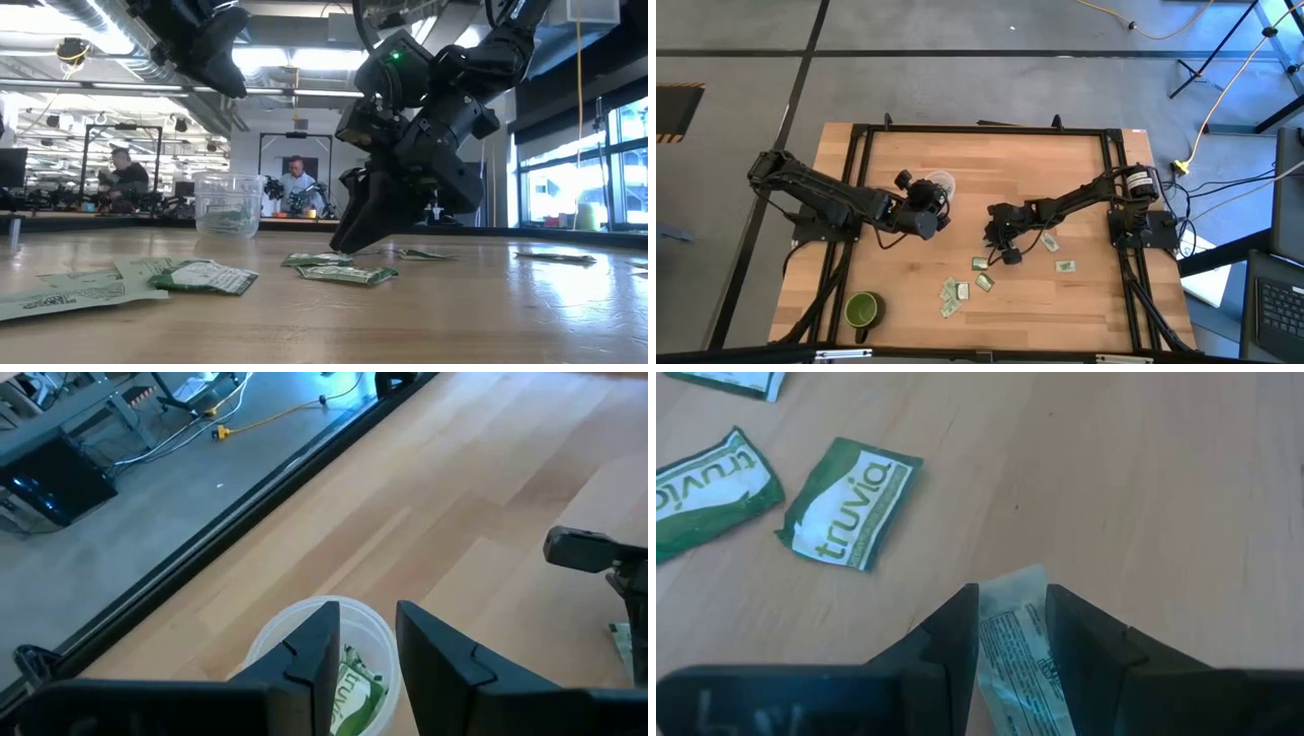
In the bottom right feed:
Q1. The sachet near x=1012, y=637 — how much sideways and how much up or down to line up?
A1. Right by 0mm and down by 6mm.

